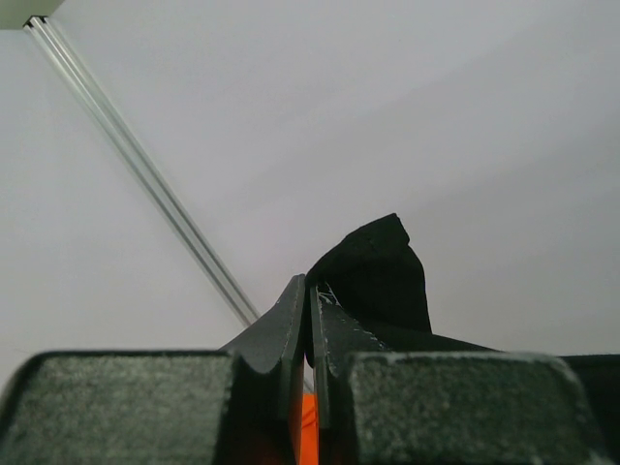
Check whether the point at (522, 105) lies at a greater depth than the point at (252, 241).
Answer:
no
Is distance camera to the point at (322, 167) smaller than 90 cm?
Answer:
yes
How far away from the viewer does the point at (252, 441) sit (centimetres)? Round it.
Answer:
The camera is 4 cm from the point at (252, 441).
What depth would a depth sensor at the camera report for the point at (390, 46) (centimetres)? Round it.
Answer:
Approximately 51 cm.
